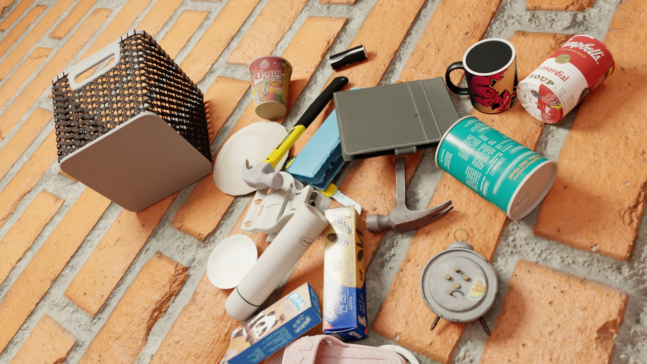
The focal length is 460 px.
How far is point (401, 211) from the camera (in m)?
0.804
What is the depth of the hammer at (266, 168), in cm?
91.3
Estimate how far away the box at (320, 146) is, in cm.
89.2
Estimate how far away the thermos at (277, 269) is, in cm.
76.0
